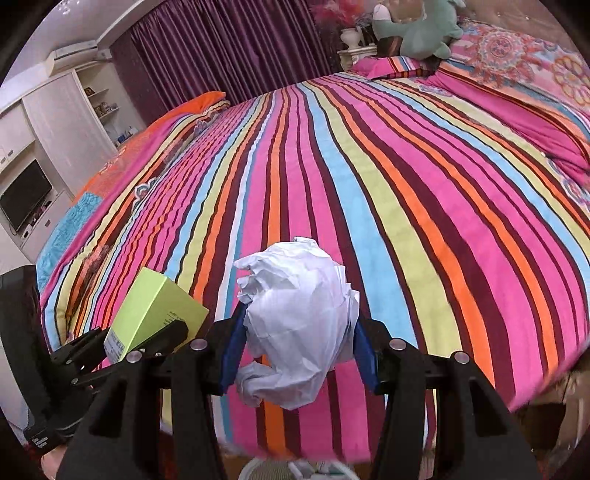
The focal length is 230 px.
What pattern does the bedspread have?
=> It has bold multicoloured stripes, including pink, orange, blue, yellow and dark brown.
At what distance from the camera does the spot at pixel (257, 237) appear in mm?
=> 274
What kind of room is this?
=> A bedroom
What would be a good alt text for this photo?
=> A gripper holds a crumpled white wad over a brightly coloured bed, with a small green box at its left.
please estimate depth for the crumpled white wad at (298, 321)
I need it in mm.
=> 84
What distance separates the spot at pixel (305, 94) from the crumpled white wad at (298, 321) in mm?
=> 970
